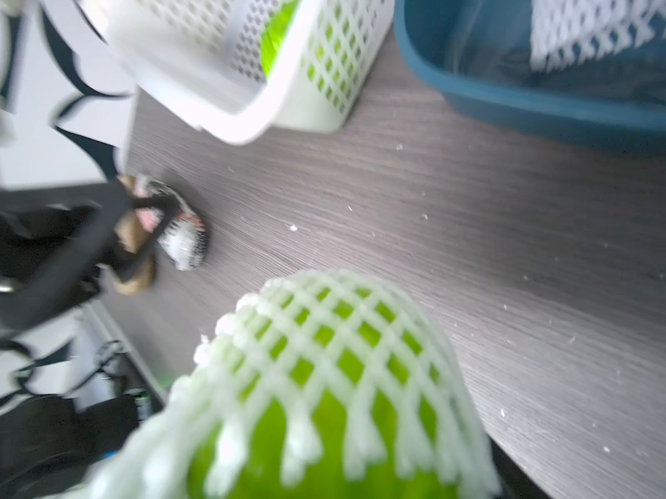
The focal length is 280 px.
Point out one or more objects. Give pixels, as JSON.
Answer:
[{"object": "green fruit", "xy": [328, 388]}]

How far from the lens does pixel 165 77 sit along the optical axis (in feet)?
0.680

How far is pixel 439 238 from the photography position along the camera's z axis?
192 millimetres

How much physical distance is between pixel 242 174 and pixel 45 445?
0.326 metres

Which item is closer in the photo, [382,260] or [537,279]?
[537,279]

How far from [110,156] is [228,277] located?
0.398 metres

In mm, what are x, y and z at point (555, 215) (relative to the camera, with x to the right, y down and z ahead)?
(125, -18, 157)

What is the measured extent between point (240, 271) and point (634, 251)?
304mm

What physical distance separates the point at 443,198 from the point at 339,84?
0.332ft

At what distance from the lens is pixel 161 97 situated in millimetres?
202

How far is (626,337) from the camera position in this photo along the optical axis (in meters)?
0.139

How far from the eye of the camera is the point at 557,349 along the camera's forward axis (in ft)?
0.504

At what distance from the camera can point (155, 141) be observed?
0.435 meters

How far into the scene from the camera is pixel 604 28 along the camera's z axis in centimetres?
12.8

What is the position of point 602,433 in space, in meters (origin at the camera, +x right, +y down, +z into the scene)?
(0.137, 0.087, 0.142)

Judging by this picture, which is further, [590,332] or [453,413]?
[590,332]

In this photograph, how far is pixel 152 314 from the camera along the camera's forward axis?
41.6cm

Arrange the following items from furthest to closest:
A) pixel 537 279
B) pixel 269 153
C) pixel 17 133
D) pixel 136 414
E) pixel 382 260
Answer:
pixel 17 133
pixel 136 414
pixel 269 153
pixel 382 260
pixel 537 279
